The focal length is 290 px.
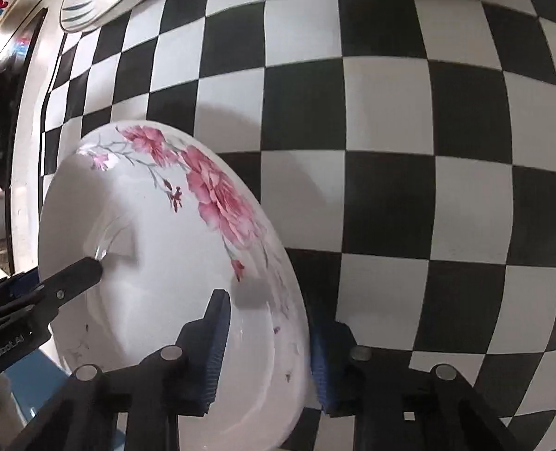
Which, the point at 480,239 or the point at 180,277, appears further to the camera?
the point at 180,277

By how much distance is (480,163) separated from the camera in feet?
0.31

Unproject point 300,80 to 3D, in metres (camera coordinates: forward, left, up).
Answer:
(0.116, -0.011, 0.065)

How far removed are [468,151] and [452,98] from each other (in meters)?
0.02

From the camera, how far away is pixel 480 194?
9.6 centimetres

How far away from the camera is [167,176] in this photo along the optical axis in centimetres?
12.2

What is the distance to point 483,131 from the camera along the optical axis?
0.09 metres

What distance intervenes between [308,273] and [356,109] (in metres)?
0.07

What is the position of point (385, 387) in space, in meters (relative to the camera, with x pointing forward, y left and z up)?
(0.064, -0.029, -0.043)

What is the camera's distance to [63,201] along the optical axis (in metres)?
0.14

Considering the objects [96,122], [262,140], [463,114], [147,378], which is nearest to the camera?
[147,378]

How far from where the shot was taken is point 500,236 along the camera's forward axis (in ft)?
0.31

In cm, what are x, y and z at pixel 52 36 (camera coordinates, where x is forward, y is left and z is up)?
(18.7, 24.3, 20.8)

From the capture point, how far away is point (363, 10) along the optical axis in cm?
10.2

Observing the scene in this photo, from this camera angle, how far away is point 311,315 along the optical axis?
4.01 inches

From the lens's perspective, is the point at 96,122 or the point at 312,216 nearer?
the point at 312,216

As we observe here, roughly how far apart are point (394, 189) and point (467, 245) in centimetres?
4.0

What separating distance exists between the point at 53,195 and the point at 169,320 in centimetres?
10.3

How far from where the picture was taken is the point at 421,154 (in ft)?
0.34

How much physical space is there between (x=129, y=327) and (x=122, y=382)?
10.2cm

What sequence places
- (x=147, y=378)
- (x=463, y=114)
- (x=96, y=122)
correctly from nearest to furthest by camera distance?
(x=147, y=378) → (x=463, y=114) → (x=96, y=122)

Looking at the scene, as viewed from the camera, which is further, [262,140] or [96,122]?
[96,122]
